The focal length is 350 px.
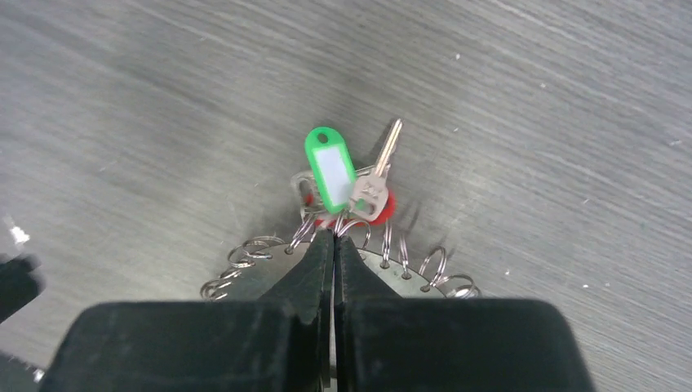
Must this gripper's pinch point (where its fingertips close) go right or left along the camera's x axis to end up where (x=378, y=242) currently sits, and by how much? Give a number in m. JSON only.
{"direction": "right", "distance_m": 0.024}

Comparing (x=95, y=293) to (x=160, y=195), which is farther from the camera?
(x=95, y=293)

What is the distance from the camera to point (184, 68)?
0.604 feet

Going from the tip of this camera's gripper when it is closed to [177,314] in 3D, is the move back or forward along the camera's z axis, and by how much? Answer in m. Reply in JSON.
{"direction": "back", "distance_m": 0.116}

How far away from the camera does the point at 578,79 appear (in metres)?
0.170

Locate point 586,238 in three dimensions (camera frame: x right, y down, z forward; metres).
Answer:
(0.135, 0.021, 0.192)

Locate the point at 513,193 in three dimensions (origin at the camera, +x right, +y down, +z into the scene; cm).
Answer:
(9.2, -0.4, 18.9)

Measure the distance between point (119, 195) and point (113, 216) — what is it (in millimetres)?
15

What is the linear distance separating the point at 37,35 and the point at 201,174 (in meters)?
0.110

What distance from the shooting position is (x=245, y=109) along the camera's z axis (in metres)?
0.188

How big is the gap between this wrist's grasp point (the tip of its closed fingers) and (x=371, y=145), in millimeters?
64

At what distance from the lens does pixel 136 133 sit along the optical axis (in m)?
0.196

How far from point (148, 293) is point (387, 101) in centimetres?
19.0

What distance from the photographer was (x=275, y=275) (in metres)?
0.201

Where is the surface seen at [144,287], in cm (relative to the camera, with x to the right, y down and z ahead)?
(-12.6, 5.6, 22.5)

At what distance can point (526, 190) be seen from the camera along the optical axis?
188 mm

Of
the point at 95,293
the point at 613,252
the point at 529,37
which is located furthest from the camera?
the point at 95,293

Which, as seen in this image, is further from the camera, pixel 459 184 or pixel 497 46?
pixel 459 184

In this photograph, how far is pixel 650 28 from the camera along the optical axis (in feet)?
0.531

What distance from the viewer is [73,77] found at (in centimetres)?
19.0

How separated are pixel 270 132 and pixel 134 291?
140mm

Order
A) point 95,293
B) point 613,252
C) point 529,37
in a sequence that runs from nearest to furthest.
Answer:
point 529,37 → point 613,252 → point 95,293

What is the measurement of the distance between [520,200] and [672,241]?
8.5cm

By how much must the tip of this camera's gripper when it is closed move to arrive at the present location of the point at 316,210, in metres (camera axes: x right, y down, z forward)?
(-0.011, -0.013, 0.048)

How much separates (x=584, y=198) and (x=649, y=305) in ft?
0.258

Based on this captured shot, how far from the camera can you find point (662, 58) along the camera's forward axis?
0.165 meters

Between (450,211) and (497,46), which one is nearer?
(497,46)
